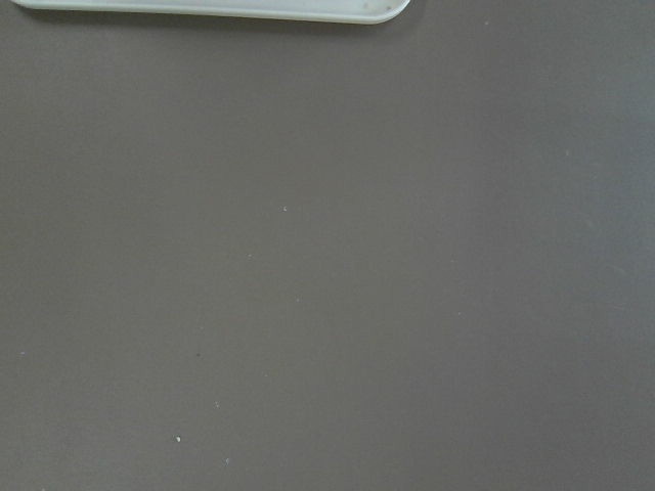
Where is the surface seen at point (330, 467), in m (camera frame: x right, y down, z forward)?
(0.001, 0.155, 0.335)

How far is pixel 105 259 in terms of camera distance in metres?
0.338

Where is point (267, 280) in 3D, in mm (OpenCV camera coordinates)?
(-43, 23, 340)

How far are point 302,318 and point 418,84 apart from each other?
0.189 meters

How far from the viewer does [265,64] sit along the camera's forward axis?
1.133ft

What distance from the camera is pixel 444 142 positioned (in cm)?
34.5

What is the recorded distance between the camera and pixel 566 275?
1.126 ft

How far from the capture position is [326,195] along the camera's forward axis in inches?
13.48

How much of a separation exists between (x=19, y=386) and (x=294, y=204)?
23.2cm

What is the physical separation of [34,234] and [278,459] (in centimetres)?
23.6

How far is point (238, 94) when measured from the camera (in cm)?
34.4

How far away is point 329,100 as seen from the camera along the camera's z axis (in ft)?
1.132

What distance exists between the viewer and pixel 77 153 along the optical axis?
341mm

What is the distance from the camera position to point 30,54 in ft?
1.124

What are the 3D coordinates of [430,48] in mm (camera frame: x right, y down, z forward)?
(75, -146, 348)

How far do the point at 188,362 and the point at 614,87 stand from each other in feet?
1.208

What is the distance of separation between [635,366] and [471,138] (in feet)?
0.664

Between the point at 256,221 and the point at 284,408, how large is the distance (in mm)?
134
